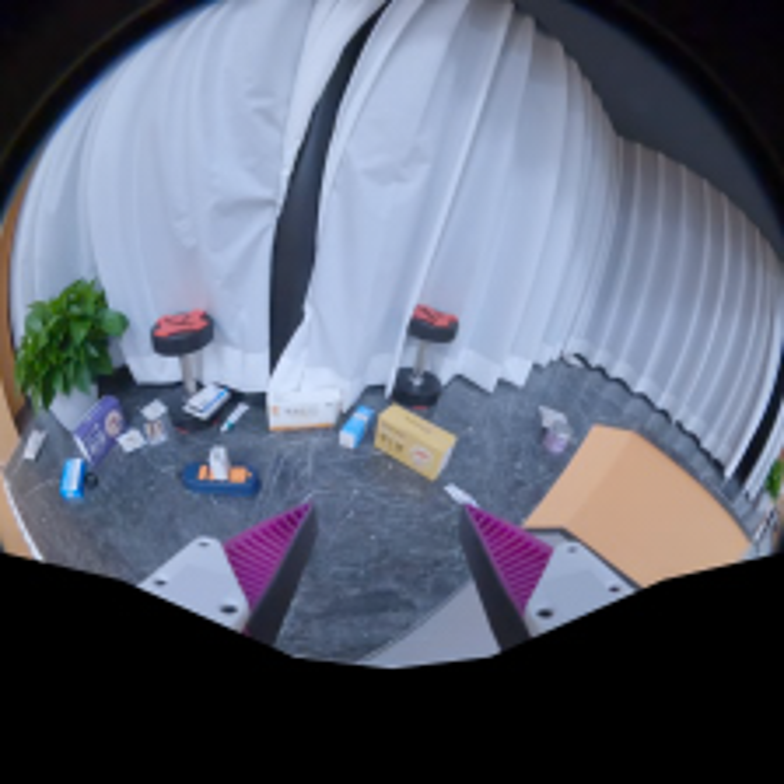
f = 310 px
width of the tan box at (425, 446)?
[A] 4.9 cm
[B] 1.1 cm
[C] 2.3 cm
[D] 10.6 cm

D

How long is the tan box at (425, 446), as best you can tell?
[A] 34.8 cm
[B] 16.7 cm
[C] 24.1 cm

B

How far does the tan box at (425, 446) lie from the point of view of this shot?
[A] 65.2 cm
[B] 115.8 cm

A

